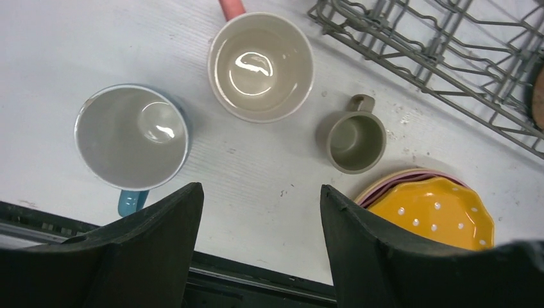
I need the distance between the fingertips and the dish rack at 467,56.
0.337 meters
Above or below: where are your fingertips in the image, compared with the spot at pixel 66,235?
above
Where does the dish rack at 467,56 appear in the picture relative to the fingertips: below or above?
above
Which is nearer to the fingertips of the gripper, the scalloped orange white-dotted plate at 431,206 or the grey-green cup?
the grey-green cup
